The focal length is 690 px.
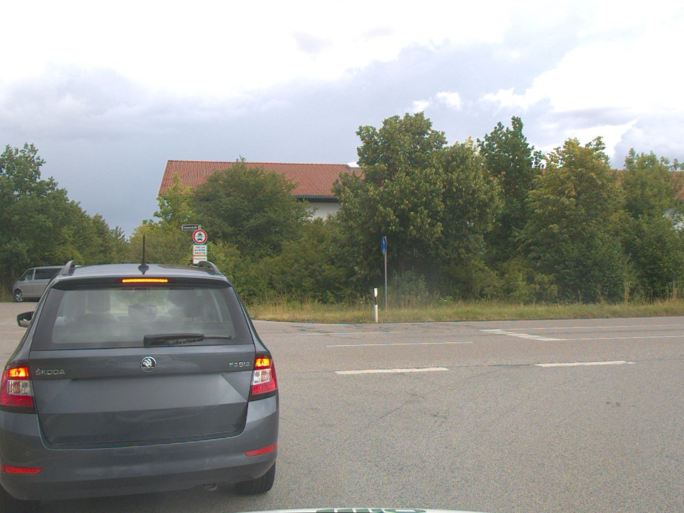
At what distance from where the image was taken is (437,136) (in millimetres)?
31884

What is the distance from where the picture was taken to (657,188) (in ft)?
121

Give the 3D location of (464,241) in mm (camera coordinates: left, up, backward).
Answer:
(-5375, 618, -30482)

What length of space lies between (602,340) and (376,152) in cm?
1863

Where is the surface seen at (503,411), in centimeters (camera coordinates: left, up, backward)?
(-165, -151, -708)

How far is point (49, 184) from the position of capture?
143 ft

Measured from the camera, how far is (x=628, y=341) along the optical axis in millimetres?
13772

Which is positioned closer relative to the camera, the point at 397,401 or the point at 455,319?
the point at 397,401

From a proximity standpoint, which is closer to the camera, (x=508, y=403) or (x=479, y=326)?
(x=508, y=403)

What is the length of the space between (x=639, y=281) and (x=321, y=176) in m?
28.1

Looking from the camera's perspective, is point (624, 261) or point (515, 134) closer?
point (624, 261)

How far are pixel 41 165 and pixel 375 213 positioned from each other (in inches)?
999

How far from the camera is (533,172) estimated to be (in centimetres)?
3936

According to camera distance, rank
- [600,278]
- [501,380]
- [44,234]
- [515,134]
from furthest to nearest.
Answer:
[44,234], [515,134], [600,278], [501,380]

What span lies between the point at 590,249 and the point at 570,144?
5.29 metres

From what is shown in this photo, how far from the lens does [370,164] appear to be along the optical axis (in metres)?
32.2

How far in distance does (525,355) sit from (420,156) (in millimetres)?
20415

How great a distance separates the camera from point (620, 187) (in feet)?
126

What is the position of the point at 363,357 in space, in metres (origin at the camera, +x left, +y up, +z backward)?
(-0.36, -1.60, -11.45)

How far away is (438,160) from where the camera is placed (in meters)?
30.1

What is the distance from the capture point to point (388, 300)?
24.2 meters

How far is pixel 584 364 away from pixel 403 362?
265 cm

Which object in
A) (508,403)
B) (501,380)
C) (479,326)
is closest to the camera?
(508,403)
